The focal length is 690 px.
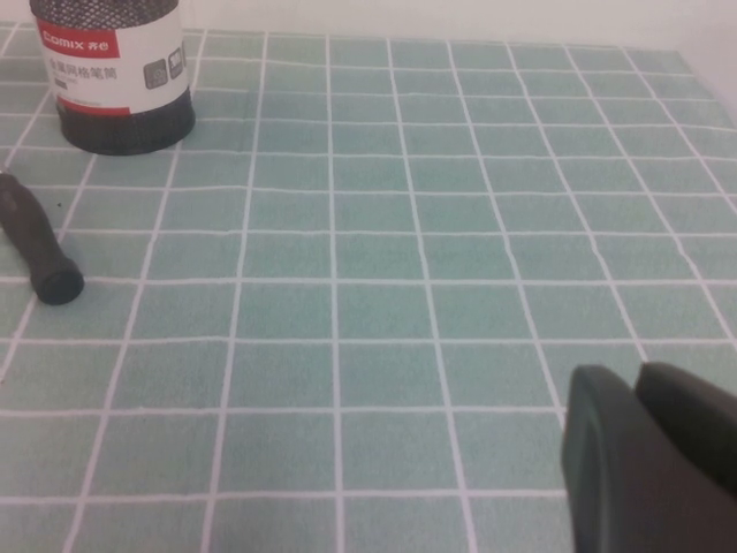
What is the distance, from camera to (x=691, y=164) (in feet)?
1.695

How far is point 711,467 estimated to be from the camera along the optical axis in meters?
0.085

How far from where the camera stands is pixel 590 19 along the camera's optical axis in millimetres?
651

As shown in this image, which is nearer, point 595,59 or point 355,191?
point 355,191

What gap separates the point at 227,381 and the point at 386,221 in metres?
0.155

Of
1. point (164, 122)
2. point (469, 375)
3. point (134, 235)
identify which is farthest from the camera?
point (164, 122)

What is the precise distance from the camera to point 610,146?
1.710 ft

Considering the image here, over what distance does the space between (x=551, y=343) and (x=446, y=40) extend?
379mm

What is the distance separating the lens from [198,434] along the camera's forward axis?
291 millimetres

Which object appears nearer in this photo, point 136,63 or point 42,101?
point 136,63

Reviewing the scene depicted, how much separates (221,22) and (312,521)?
0.488 m

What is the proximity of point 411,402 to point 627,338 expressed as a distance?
130mm

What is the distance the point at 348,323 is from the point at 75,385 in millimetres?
129

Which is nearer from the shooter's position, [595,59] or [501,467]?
[501,467]

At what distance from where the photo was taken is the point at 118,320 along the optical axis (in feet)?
1.101

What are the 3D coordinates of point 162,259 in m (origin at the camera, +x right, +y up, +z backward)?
(-0.105, 0.013, -0.373)

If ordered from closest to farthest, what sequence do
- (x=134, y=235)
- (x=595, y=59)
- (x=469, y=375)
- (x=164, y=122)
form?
(x=469, y=375) < (x=134, y=235) < (x=164, y=122) < (x=595, y=59)

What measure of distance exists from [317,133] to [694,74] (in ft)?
1.254

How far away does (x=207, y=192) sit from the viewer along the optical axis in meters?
0.426

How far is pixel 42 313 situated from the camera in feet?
1.094

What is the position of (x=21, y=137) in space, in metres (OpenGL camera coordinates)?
(-0.217, 0.094, -0.450)

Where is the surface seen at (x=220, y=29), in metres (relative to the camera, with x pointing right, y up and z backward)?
(-0.121, 0.223, -0.613)

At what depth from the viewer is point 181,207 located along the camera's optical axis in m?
0.411
